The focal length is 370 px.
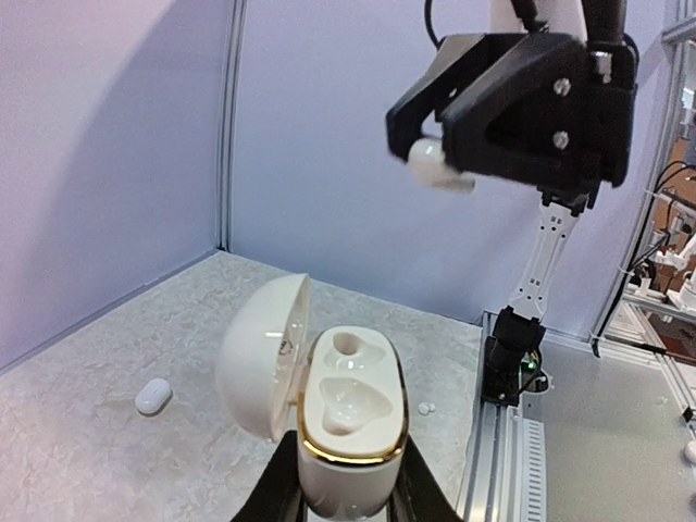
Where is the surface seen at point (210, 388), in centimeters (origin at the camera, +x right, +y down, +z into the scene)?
(-20.7, 20.5, 52.3)

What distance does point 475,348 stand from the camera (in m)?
0.70

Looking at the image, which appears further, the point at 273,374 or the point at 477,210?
the point at 477,210

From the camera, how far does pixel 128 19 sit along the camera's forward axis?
1.727ft

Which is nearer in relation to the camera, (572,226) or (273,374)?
(273,374)

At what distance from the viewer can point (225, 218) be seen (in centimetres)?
101.7

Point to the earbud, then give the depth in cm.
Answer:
(433, 161), 10.5 cm

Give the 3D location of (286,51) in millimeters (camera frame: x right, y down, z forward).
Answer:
(-141, -495, 799)

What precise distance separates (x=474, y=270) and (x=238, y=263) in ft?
1.90

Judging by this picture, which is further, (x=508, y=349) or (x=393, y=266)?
(x=393, y=266)

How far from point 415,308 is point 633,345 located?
607 mm

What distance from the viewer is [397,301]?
0.91 meters

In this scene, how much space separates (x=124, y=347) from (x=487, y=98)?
67.1 cm

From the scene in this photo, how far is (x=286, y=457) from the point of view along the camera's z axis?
0.08m

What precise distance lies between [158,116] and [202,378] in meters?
0.55

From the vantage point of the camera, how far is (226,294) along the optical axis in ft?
2.56

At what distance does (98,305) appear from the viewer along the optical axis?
0.66 metres

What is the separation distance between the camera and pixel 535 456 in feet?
1.49

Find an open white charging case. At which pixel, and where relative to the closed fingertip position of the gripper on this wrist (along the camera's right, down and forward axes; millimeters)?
(350, 411), offset (1, -21, -22)
